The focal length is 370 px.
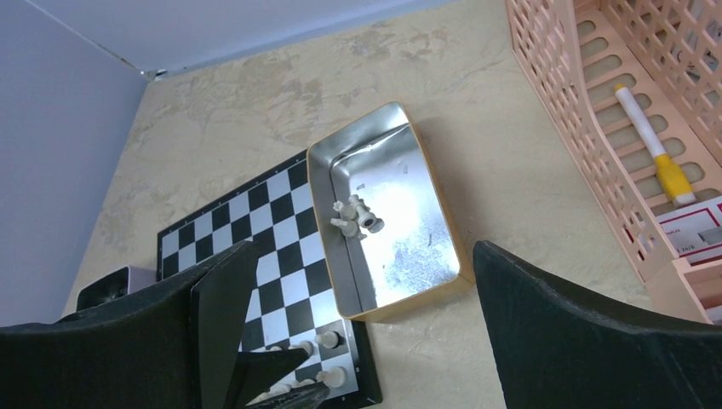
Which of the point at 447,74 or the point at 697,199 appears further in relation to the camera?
the point at 447,74

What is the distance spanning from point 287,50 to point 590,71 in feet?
1.323

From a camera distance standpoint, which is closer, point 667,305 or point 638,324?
point 638,324

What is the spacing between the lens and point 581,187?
307 mm

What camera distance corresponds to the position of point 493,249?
13.0 centimetres

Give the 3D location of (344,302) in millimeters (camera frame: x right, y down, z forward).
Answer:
(-21, 84, 336)

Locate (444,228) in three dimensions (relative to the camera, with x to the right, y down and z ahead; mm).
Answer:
(72, 17, 346)

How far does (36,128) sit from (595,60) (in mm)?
792

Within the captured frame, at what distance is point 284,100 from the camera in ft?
1.690

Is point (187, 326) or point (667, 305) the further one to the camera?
point (667, 305)

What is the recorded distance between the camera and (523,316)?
0.102m

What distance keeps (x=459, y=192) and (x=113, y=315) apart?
12.43 inches

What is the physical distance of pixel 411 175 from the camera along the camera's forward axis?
0.382m

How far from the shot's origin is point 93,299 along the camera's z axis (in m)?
0.490

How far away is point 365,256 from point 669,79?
296 millimetres

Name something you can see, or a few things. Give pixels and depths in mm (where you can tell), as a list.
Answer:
- metal tray [430,183]
- marker [651,140]: 281 mm

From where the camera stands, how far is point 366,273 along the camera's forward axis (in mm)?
370

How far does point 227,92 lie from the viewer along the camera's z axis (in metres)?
0.586
